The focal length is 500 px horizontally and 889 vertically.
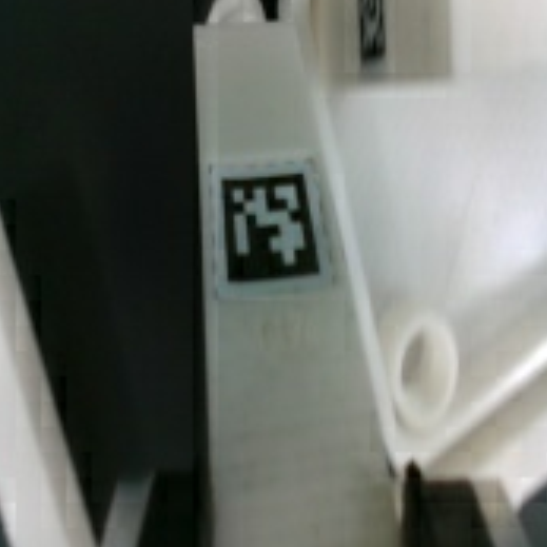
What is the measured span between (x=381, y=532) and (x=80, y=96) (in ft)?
0.64

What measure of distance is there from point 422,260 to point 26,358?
0.19 metres

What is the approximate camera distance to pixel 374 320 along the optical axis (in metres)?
0.26

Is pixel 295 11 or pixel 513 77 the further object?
pixel 513 77

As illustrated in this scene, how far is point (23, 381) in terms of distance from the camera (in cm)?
21.0

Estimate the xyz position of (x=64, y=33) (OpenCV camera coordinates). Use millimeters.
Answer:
(-93, -60, 222)

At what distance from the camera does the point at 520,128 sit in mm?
269

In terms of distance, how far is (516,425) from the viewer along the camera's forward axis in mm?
263

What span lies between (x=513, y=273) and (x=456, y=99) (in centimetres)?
6.4

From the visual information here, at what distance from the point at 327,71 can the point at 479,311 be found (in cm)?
12.0

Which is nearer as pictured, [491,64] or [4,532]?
[491,64]

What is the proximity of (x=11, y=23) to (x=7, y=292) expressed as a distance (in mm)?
66

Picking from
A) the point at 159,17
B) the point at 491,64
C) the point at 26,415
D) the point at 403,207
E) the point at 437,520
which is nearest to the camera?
the point at 437,520

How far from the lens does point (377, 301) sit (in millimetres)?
262

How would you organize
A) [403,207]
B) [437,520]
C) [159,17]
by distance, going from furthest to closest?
[403,207]
[159,17]
[437,520]

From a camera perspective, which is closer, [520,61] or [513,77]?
[520,61]

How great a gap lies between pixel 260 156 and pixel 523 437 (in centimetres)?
20.9

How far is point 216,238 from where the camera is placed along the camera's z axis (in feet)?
0.32

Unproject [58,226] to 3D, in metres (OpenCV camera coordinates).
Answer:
(-0.099, -0.012, 0.230)

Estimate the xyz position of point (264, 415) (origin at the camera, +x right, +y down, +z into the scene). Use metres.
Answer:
(-0.002, 0.013, 0.083)

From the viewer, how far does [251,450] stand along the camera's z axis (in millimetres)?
81

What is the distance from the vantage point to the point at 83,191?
23.0 centimetres

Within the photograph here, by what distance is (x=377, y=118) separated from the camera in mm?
252
